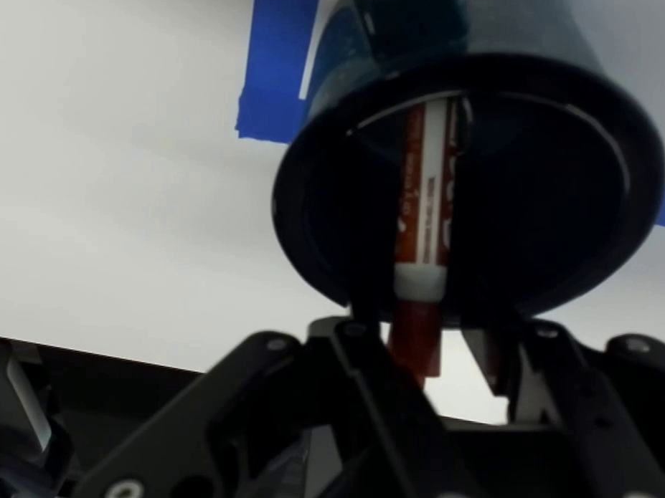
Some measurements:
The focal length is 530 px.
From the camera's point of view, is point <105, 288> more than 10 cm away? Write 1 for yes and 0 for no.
1

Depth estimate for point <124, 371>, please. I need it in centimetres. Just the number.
71.1

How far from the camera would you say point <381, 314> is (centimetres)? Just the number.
17.7

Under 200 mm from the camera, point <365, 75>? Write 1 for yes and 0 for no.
1

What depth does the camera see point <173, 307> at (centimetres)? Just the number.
34.5

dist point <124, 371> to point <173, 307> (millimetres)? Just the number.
426

